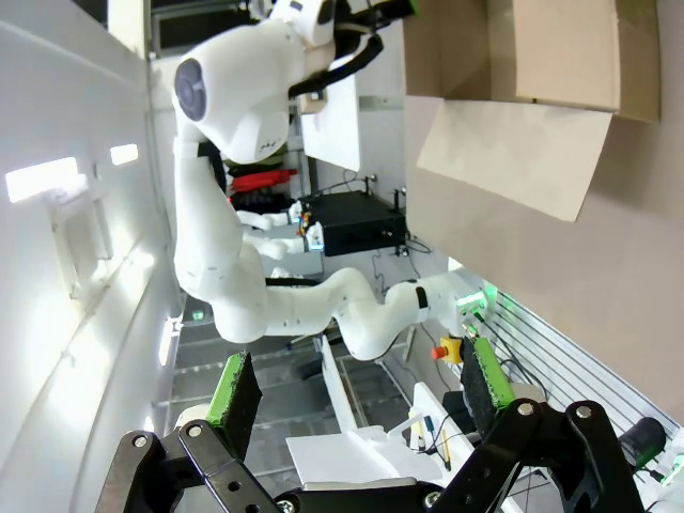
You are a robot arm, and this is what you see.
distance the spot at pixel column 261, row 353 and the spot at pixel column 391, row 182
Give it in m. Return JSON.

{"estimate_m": 2.74}

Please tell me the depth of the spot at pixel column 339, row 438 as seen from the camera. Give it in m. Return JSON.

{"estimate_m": 1.24}

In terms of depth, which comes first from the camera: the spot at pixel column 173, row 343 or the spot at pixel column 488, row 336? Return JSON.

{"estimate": "spot at pixel column 488, row 336"}

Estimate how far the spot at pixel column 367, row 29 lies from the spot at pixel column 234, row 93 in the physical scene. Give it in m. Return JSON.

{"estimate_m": 0.19}

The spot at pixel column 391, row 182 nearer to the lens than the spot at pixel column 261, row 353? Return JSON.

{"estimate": true}

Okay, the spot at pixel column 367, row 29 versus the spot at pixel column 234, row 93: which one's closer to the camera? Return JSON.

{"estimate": "spot at pixel column 234, row 93"}

